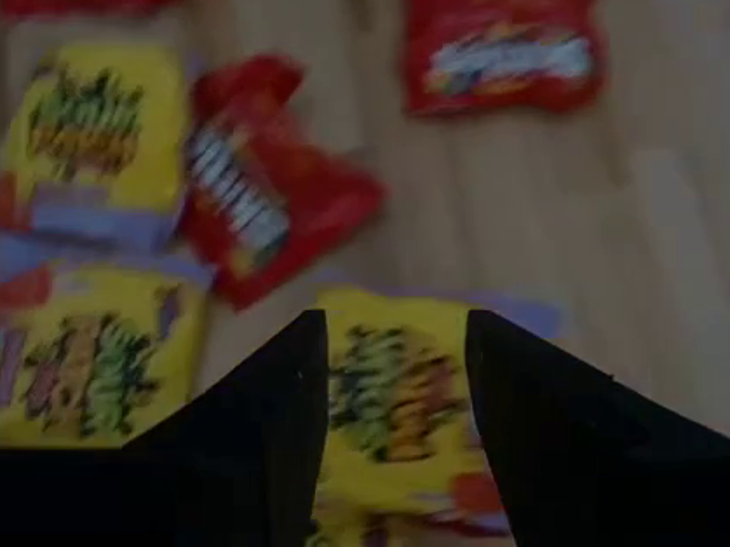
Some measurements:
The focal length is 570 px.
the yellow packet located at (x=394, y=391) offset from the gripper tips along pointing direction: 43 mm.
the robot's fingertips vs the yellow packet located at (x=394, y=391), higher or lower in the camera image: Higher.
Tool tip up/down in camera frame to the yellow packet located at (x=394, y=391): Down.
